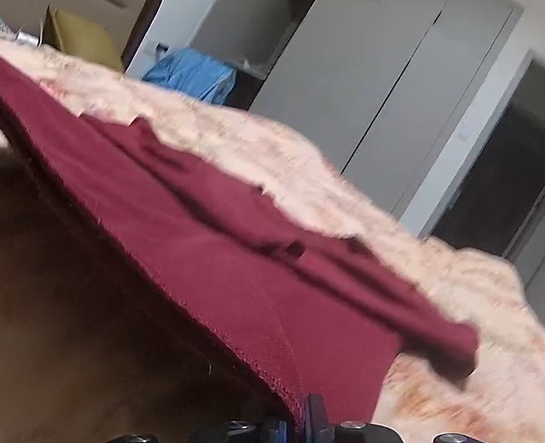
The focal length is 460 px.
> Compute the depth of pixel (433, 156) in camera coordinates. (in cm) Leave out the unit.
286
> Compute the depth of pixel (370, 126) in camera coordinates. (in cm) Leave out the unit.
296
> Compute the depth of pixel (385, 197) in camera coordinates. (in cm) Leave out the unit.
296
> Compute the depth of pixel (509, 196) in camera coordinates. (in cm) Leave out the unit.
401
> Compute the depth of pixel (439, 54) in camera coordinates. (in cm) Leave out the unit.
281
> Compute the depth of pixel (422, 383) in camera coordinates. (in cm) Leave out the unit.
33
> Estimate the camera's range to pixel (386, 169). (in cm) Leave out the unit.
295
